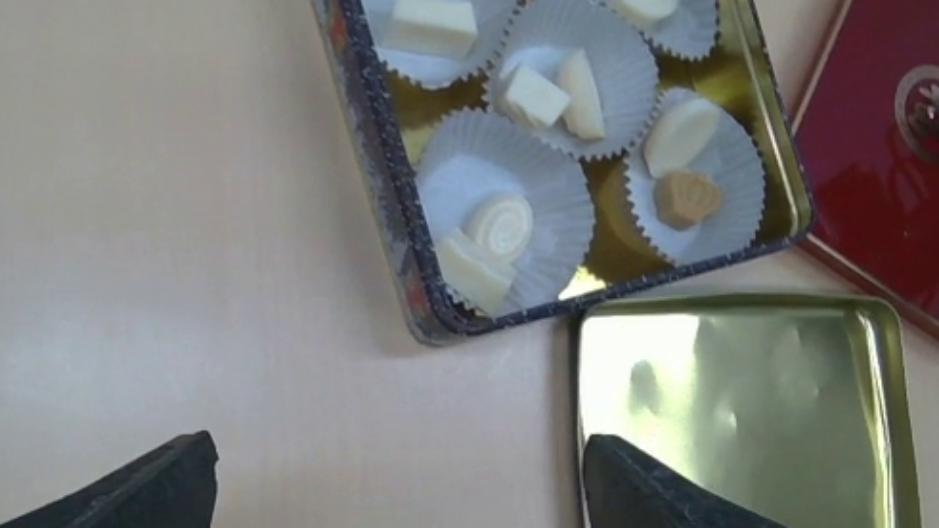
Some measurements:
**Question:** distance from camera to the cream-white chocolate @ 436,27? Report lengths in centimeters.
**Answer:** Estimated at 30.1 centimeters.

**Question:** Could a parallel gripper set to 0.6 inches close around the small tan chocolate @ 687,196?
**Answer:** no

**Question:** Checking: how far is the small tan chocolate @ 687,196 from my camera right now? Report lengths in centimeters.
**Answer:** About 33.1 centimeters from the camera.

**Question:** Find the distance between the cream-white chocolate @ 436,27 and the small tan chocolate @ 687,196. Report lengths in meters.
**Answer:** About 0.131 meters apart.

